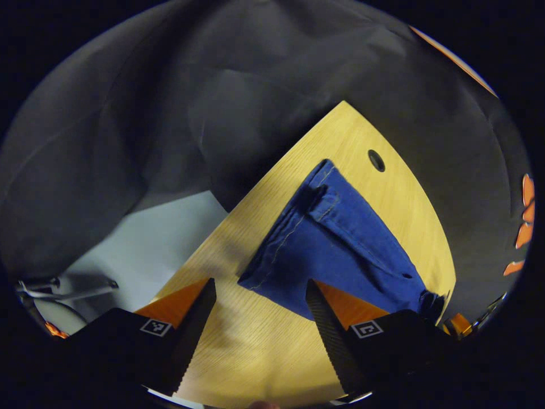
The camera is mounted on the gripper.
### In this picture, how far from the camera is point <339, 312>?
85 millimetres

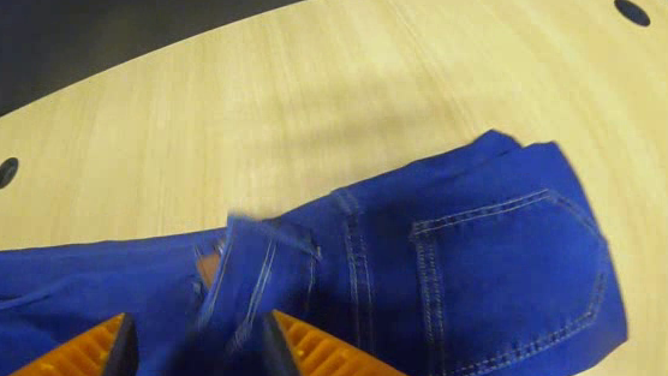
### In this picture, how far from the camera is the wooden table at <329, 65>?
367 millimetres

